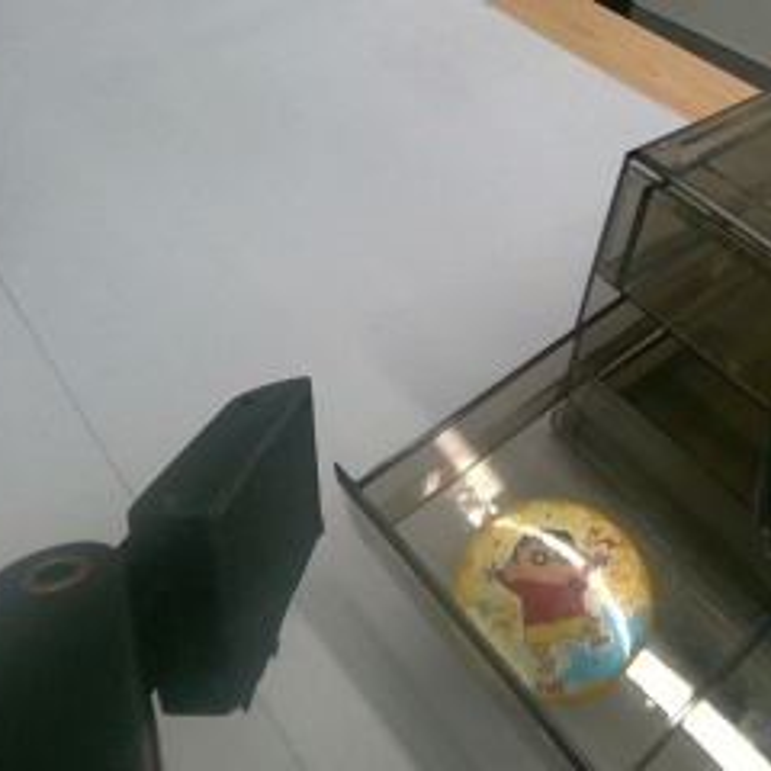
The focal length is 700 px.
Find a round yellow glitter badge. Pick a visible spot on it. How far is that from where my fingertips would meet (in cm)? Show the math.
Where the fingertips would meet: pixel (532, 425), depth: about 11.2 cm
Round yellow glitter badge: pixel (550, 589), depth: about 15.0 cm
Forward = object depth - fingertip depth = 15.0 - 11.2 = 3.8 cm
Right of the fingertips: about 0.7 cm
Down from the fingertips: about 3.7 cm
Distance = sqrt(forward^2 + right^2 + down^2) = sqrt(3.8^2 + 0.7^2 + 3.7^2) = 5.3 cm
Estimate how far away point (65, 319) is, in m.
0.239
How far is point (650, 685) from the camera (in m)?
0.179
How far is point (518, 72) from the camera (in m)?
0.365
